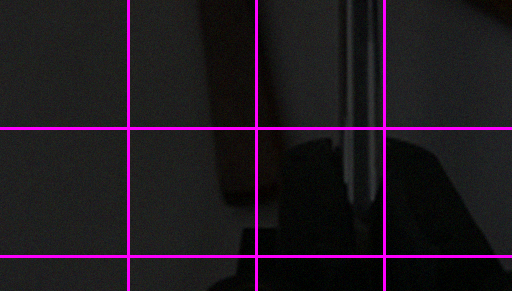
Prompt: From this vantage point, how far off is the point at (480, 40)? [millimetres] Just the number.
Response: 152

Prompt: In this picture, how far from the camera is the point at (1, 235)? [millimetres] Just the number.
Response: 161

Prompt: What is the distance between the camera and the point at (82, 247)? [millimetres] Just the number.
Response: 156

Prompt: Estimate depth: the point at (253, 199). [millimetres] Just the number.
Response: 146

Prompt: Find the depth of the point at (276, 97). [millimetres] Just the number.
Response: 157

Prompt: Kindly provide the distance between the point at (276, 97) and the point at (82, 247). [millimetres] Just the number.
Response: 58

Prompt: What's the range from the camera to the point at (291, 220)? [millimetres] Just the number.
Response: 83

